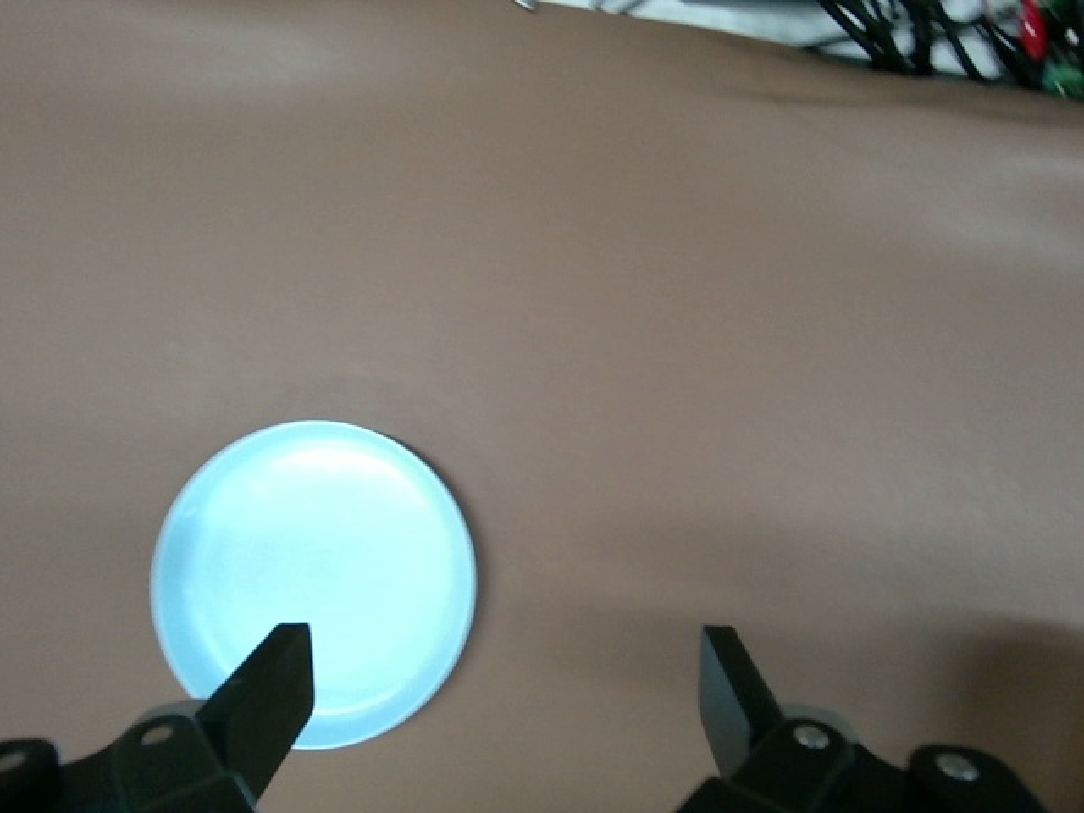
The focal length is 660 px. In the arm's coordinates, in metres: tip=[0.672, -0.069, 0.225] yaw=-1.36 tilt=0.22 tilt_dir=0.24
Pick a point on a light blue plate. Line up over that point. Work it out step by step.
Light blue plate: pixel (314, 524)
Where the gripper would land: (534, 567)
Gap right in the picture ≈ -0.130 m
Gap up in the picture ≈ 0.028 m
Picture right, in the arm's axes = (cos(yaw), sin(yaw)) = (cos(-1.36), sin(-1.36)) = (0.209, -0.978)
Picture up, in the arm's axes = (-sin(yaw), cos(yaw)) = (0.978, 0.209)
Move = gap right × picture right + gap up × picture up = -0.130 × (0.209, -0.978) + 0.028 × (0.978, 0.209) = (0.000, 0.133) m
Target = tip + move = (0.672, -0.069) + (0.000, 0.133) = (0.672, 0.064) m
Distance to move = √(0.000² + 0.133²) = 0.133 m
Lined up to begin with (within 0.02 m)? 0.133 ≥ 0.02, so no
